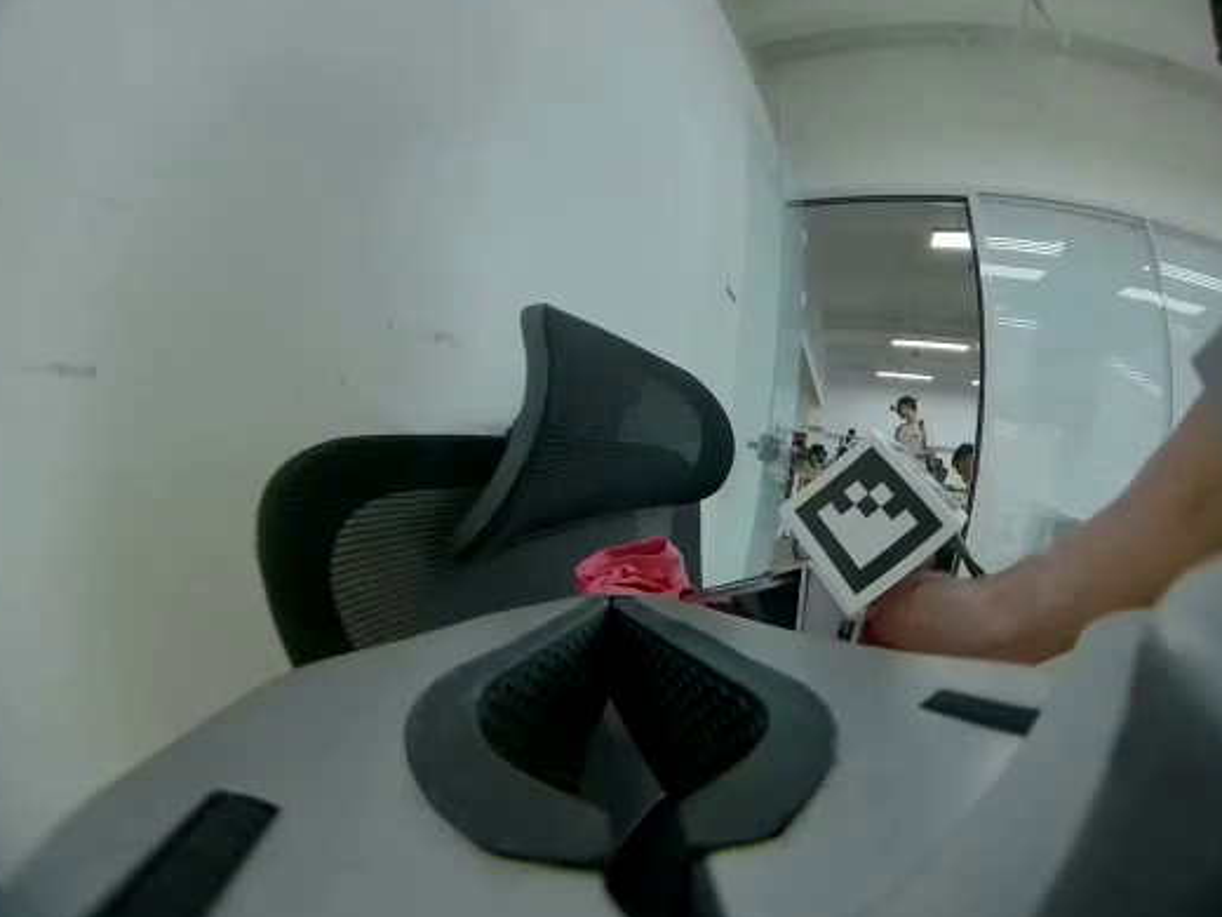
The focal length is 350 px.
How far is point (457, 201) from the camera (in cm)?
28.9
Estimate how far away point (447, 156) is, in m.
0.272
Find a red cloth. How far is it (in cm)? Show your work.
Position in the image: (635, 574)
Endpoints: (584, 561), (687, 571)
Size in pixels = √((687 - 584)² + (571 - 561)²) = 103 px
Physical size ≈ 7.3 cm
Depth = focal length × physical size / size in pixels = 350 × 7.3 / 103 = 24.8 cm
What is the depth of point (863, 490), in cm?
14.8
